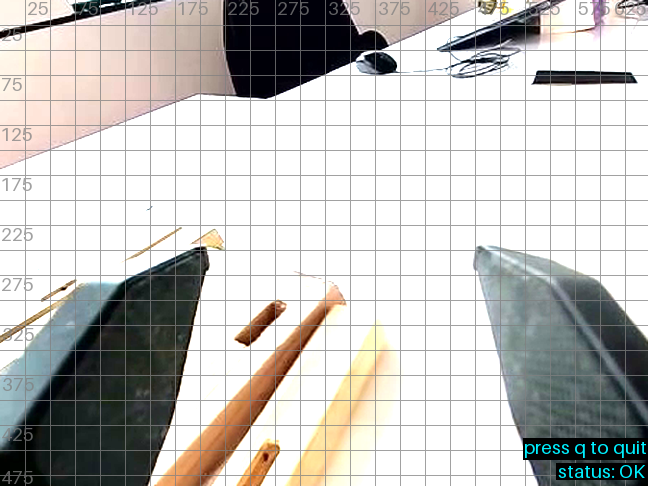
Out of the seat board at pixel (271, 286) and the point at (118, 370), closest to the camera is the point at (118, 370).
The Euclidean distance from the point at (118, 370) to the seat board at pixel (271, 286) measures 231 millimeters.
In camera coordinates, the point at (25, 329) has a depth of 334 millimeters.
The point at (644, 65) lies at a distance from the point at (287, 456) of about 592 millimeters.
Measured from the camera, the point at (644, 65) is 501 millimeters away.
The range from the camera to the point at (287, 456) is 198 millimeters.
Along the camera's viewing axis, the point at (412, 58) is 904 millimeters out.
